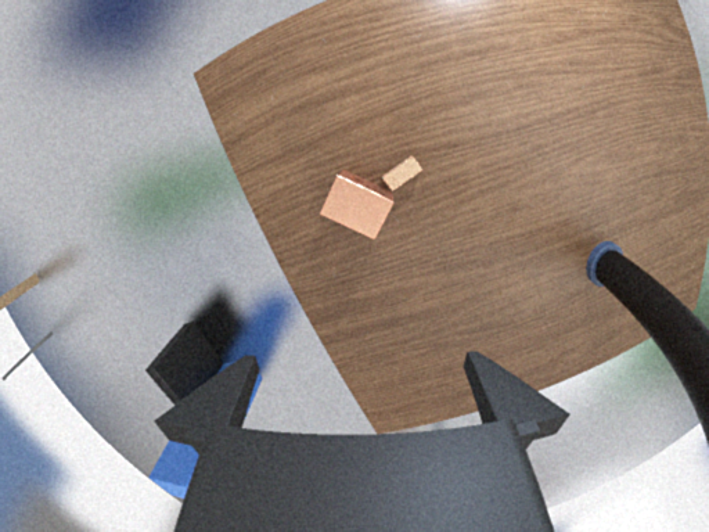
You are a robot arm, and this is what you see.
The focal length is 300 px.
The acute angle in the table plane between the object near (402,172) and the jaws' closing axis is 37 degrees.
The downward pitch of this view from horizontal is 65 degrees.
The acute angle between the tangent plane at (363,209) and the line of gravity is 90 degrees.
